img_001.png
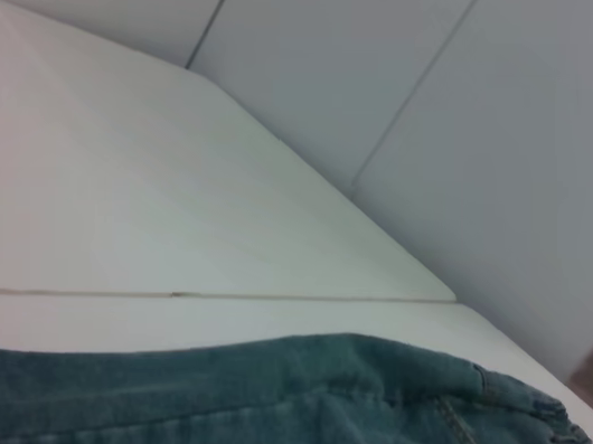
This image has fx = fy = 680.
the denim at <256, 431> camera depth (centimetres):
37.1
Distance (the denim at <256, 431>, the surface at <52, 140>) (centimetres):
33.5
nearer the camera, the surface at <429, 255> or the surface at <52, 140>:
surface at <52, 140>
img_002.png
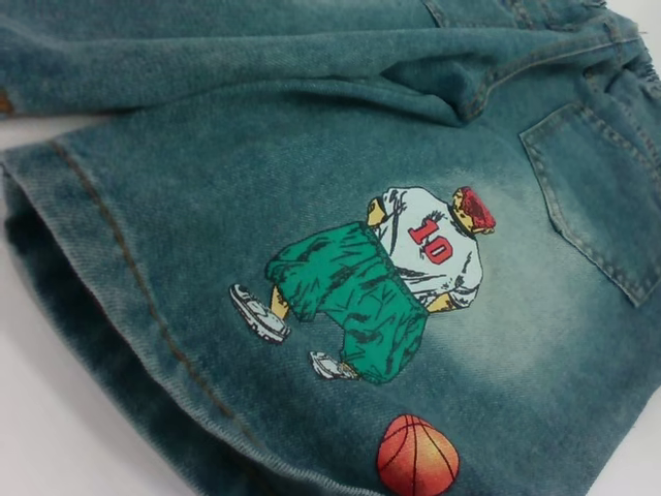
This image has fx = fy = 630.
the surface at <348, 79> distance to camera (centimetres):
27.1
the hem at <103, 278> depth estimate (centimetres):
17.7
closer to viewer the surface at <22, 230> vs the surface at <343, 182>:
surface at <22, 230>
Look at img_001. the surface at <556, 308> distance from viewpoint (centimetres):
82.1
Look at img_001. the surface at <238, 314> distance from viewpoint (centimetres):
49.3
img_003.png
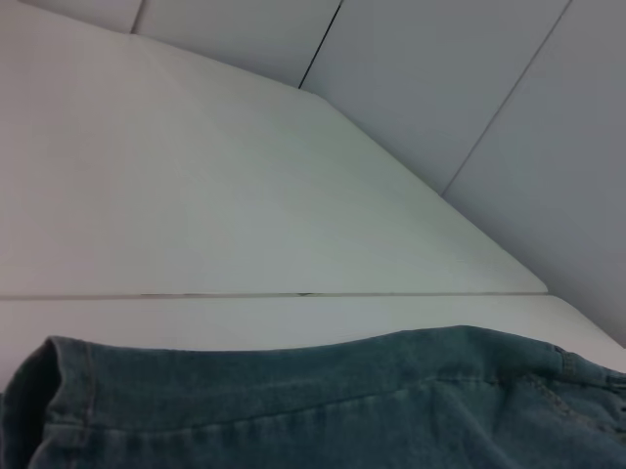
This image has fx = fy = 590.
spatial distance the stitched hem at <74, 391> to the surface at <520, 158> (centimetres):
78.7
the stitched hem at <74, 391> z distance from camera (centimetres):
25.1
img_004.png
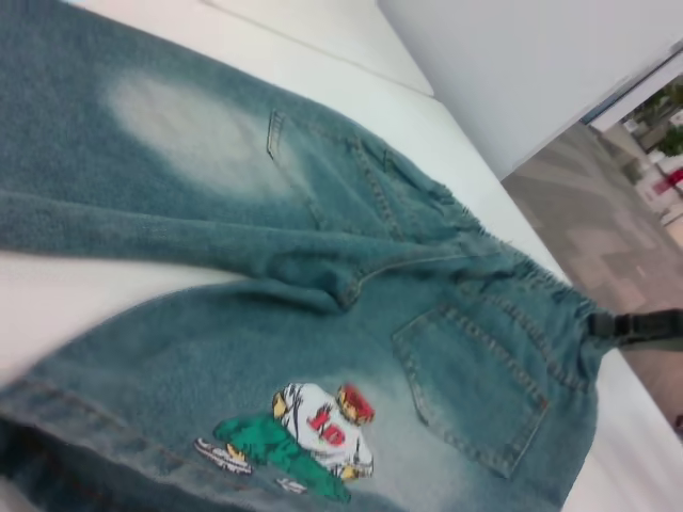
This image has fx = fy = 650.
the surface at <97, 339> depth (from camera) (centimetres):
27.3
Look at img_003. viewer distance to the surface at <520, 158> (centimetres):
89.4
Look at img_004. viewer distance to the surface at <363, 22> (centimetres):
91.0
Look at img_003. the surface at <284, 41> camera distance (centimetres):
110.0
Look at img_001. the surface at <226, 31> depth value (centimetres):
116.2
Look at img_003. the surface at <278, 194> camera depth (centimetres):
62.9
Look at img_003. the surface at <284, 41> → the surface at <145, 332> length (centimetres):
86.0
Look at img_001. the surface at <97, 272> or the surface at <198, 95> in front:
surface at <97, 272>
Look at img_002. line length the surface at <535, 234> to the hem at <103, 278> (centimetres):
22.7
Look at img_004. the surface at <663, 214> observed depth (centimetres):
546.1
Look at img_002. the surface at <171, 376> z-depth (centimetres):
17.9
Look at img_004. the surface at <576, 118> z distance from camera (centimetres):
91.3
